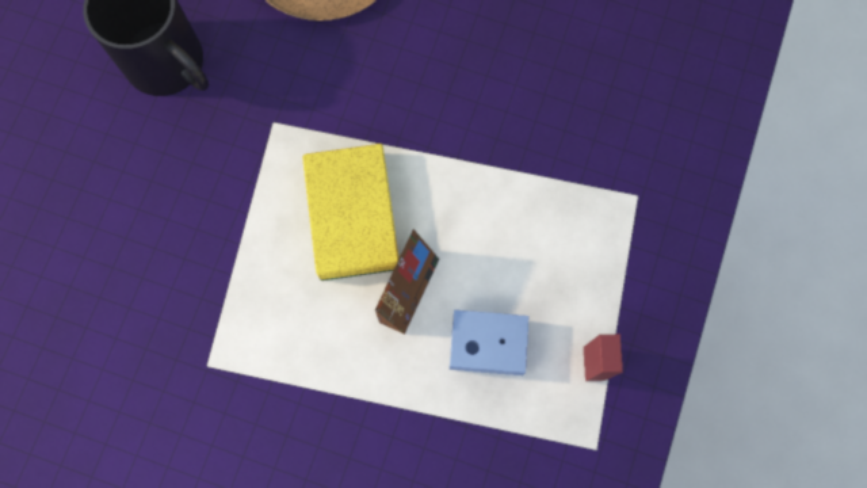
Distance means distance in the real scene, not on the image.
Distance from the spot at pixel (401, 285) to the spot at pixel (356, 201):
9 cm
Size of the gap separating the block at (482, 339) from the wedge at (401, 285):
3 cm
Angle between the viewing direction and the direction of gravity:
14 degrees
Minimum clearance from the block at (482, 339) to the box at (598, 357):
5 cm
